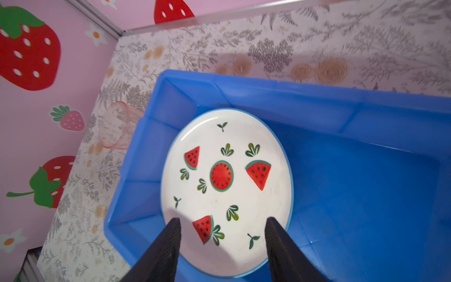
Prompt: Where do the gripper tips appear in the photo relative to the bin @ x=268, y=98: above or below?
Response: below

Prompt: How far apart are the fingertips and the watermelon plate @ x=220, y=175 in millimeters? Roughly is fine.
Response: 138 millimeters

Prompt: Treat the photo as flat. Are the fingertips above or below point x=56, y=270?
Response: above

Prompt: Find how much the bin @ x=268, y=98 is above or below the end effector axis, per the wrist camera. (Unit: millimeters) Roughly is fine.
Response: up 43 millimeters

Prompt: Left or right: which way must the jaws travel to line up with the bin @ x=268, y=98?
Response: right

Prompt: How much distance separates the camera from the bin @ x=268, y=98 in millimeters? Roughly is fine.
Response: 183 millimeters

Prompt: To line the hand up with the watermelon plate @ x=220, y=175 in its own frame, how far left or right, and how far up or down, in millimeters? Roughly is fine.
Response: left 2 millimeters and down 64 millimeters

